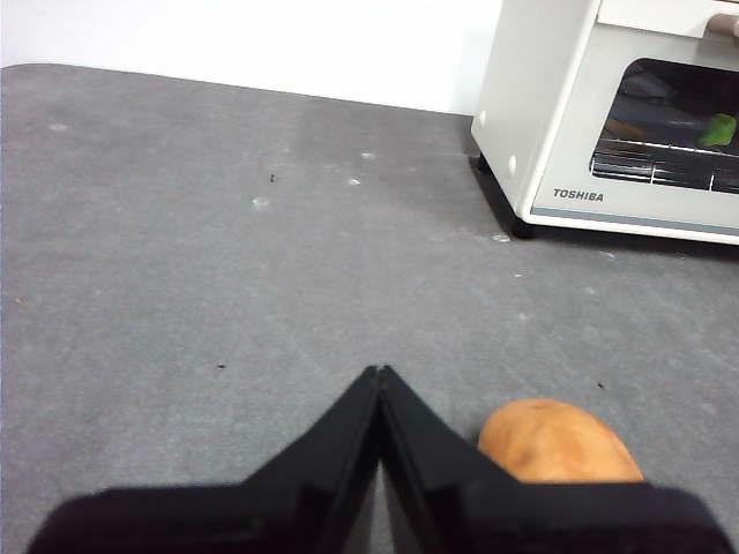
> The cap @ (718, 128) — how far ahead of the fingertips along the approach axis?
29.6 centimetres
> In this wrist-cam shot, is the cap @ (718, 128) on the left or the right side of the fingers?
right
